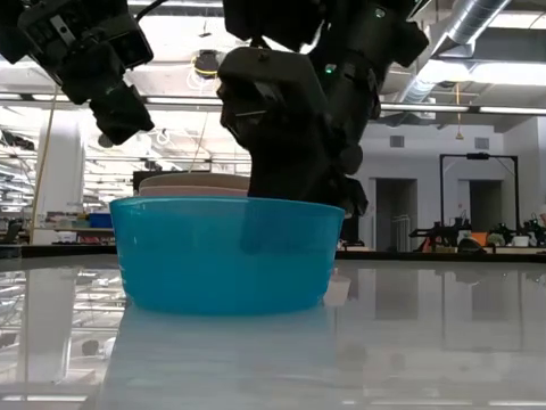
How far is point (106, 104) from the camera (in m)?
0.424
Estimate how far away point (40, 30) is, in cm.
35.0
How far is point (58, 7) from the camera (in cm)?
33.5
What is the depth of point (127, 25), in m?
0.423
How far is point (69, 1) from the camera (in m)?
0.340
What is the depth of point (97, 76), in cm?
38.5
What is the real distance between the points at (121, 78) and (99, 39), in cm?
4.2
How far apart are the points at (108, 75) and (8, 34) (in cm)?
15.4
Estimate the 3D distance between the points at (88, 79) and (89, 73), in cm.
1.1
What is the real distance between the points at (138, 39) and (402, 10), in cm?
30.9
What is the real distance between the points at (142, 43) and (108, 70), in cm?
7.7
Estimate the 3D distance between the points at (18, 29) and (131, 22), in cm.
12.3
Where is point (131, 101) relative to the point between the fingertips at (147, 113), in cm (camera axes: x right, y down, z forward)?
-1.0, -0.8, -1.6
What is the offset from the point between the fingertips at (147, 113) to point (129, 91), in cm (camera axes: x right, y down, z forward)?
-1.3, -1.9, -1.3
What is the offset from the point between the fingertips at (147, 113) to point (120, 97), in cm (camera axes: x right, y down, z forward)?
-2.0, -1.2, -1.7
